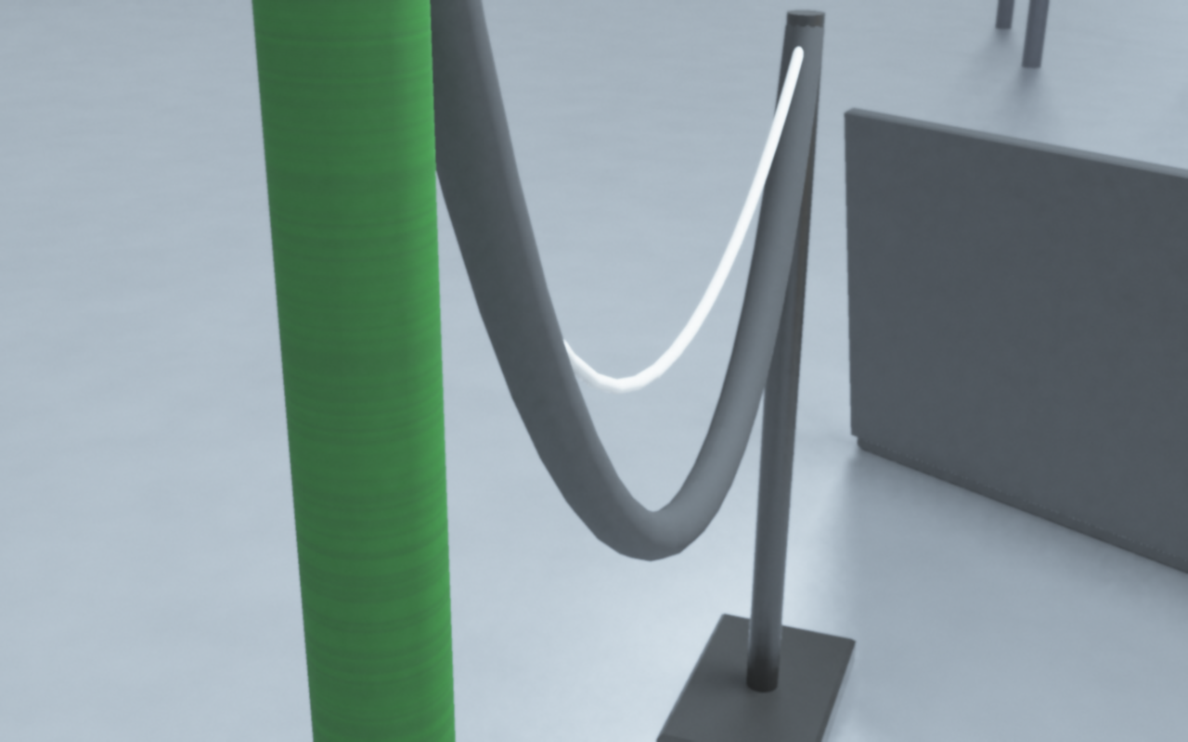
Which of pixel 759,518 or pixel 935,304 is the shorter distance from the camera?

pixel 759,518

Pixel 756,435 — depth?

82.6 cm

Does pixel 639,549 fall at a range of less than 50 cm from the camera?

yes

